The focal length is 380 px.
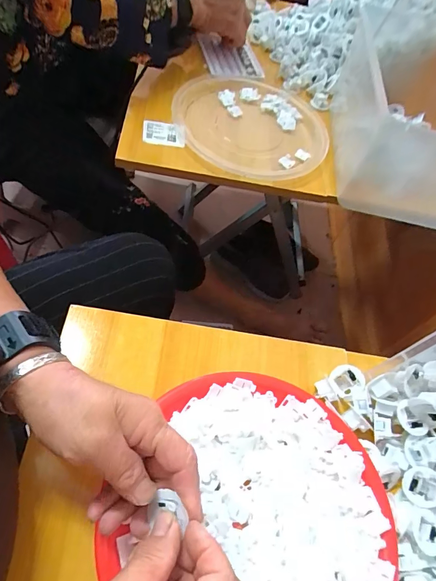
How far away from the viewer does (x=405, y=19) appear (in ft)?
2.180

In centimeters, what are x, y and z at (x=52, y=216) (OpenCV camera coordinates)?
(-39.4, -17.7, 89.6)

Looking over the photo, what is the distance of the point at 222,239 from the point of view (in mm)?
931

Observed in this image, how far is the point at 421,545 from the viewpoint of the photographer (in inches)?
12.05

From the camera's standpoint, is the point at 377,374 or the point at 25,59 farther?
the point at 25,59

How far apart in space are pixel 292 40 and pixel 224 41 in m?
0.148

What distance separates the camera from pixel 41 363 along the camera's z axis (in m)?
0.245

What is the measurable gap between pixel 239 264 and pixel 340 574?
0.836m

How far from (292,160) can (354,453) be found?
1.337 feet

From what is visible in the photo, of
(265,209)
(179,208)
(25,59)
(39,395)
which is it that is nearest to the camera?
(39,395)

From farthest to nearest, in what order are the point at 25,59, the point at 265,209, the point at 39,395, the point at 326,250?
1. the point at 326,250
2. the point at 265,209
3. the point at 25,59
4. the point at 39,395

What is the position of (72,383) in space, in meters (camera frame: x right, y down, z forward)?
(-0.093, 0.059, 0.234)

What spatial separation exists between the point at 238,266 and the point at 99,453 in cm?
88.1

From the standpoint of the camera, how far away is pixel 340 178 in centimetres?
55.5

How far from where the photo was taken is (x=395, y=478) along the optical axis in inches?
13.41

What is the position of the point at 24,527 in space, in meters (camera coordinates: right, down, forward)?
(-0.143, 0.175, 0.266)

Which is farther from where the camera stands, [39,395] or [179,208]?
[179,208]

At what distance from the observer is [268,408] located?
34.4 cm

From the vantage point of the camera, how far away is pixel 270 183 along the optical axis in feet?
1.733

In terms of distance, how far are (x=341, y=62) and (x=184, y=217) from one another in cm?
58.4

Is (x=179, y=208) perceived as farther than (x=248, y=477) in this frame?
Yes

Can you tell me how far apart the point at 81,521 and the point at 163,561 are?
10.3cm

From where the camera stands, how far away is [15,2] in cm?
53.4
